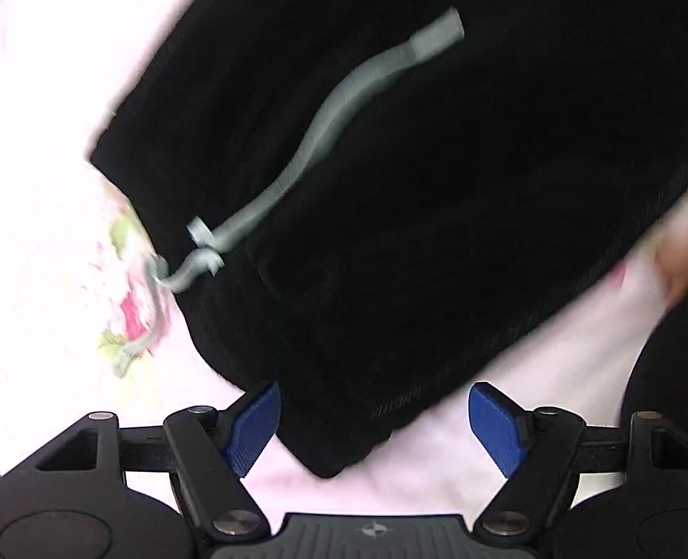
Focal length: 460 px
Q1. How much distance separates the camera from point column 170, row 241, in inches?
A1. 12

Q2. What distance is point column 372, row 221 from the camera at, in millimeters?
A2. 226

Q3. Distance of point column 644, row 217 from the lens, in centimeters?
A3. 18

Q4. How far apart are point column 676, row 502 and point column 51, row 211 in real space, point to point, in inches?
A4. 21

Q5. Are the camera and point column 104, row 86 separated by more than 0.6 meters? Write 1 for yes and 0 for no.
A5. 0

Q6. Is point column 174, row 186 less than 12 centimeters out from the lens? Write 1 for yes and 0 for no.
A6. 0

